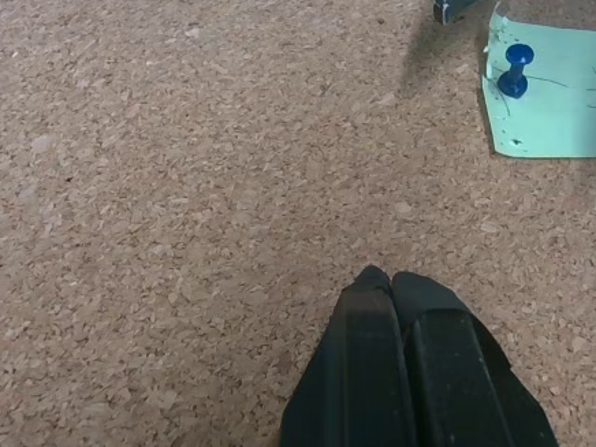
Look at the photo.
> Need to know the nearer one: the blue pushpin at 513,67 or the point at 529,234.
the point at 529,234
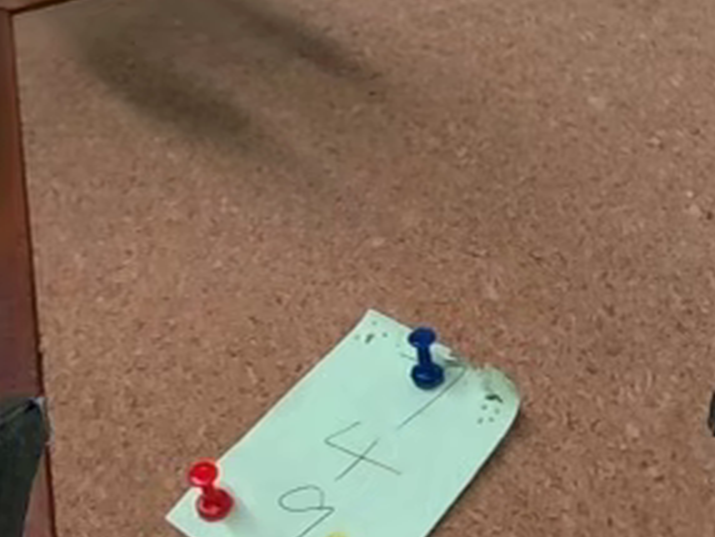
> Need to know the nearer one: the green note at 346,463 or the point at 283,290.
the green note at 346,463
